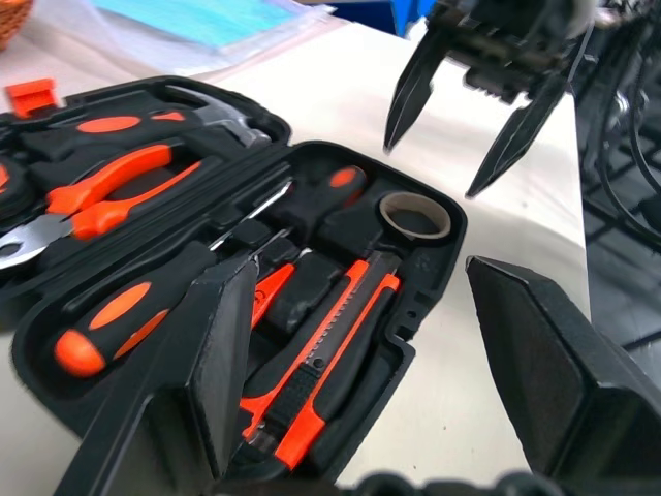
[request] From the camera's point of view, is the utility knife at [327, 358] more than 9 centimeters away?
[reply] yes
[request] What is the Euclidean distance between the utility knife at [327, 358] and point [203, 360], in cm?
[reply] about 12.2 centimeters
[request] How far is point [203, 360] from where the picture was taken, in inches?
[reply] about 2.5 inches
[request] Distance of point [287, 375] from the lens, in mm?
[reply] about 169 millimeters
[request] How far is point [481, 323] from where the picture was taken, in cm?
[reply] about 9.8 centimeters
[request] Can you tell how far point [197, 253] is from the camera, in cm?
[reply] about 20.2 centimeters
